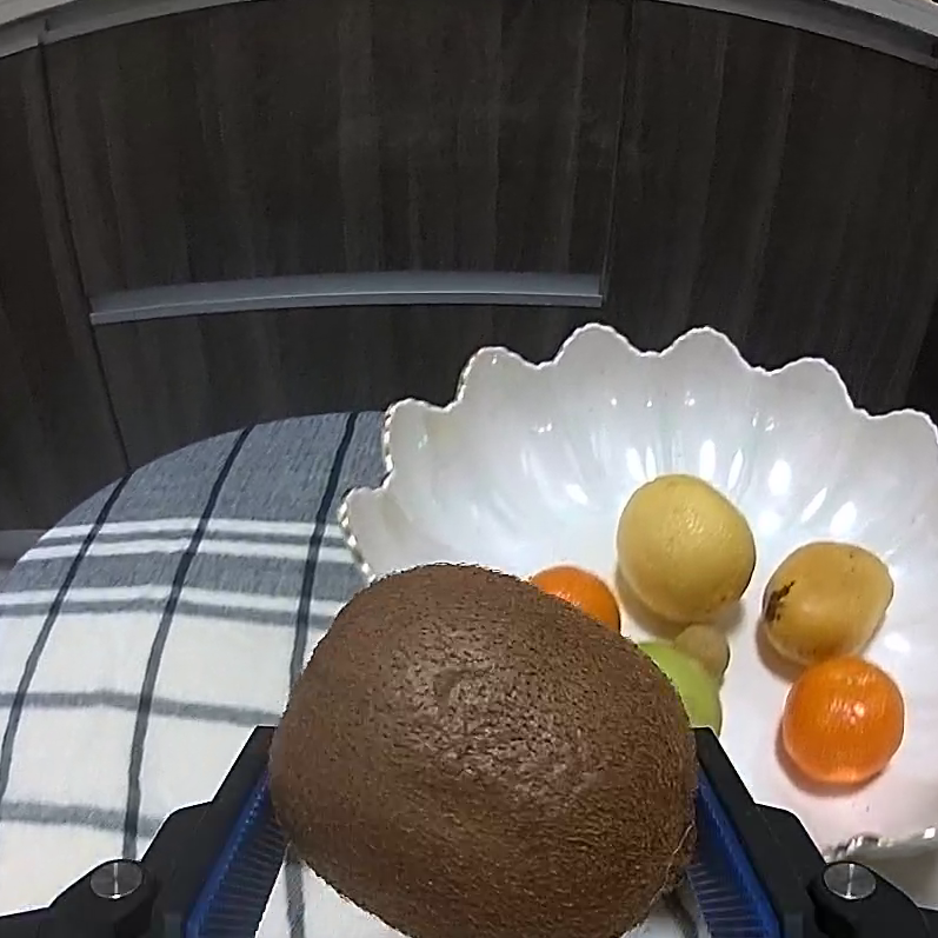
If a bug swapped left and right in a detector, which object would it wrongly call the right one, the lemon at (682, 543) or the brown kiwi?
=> the brown kiwi
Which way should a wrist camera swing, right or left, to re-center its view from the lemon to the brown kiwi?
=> left
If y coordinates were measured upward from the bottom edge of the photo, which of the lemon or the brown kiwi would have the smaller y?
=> the brown kiwi
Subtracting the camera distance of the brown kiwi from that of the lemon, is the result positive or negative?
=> positive
